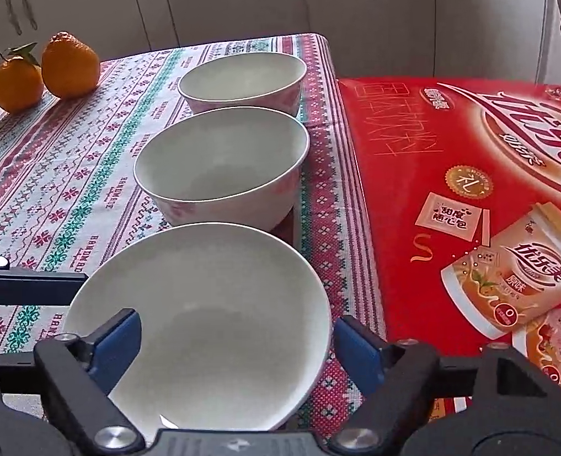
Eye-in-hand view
**Question:** Determine whether the spot at pixel [434, 268] or the spot at pixel [467, 386] is closer to the camera. Use a full sentence.
**Answer:** Looking at the spot at pixel [434, 268] and the spot at pixel [467, 386], the camera sits closer to the spot at pixel [467, 386].

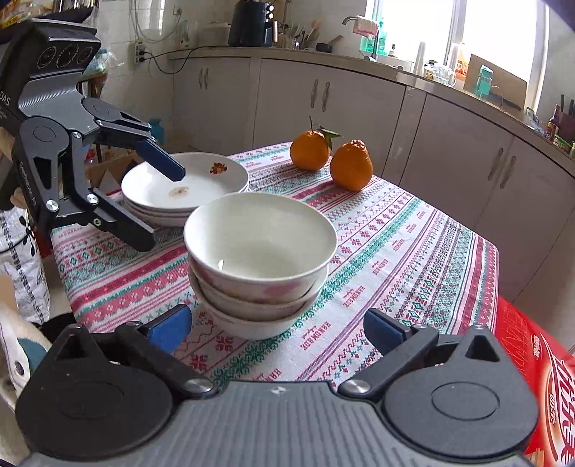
**Question:** Determine whether the spot at pixel [327, 405] or the spot at pixel [312, 41] is closer to the camera. Use a full sentence.
**Answer:** Looking at the spot at pixel [327, 405] and the spot at pixel [312, 41], the camera sits closer to the spot at pixel [327, 405].

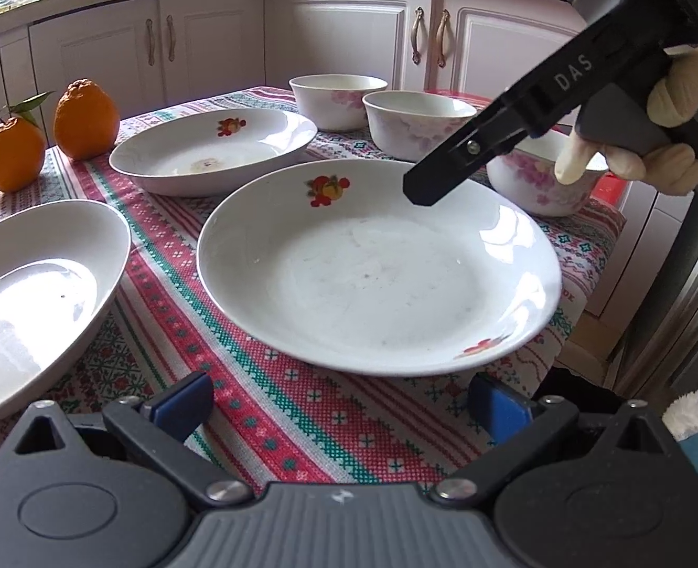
**Question:** Determine whether the spot at pixel [527, 247] or the spot at pixel [429, 422] is closer to the camera. Use a full sentence.
**Answer:** Looking at the spot at pixel [527, 247] and the spot at pixel [429, 422], the camera sits closer to the spot at pixel [429, 422].

